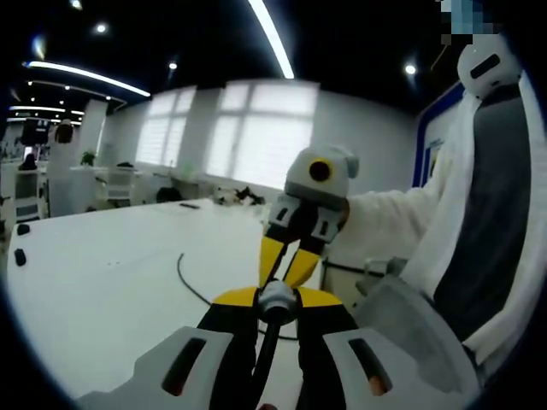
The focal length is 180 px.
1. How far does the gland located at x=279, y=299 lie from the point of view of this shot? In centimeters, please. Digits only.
9
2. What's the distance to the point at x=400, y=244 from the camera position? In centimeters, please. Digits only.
28
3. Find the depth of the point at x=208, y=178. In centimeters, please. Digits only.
280
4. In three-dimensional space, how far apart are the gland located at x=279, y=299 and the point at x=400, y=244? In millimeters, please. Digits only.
303
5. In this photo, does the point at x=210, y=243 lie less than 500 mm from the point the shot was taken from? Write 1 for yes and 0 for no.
0
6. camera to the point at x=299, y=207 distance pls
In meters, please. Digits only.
0.22
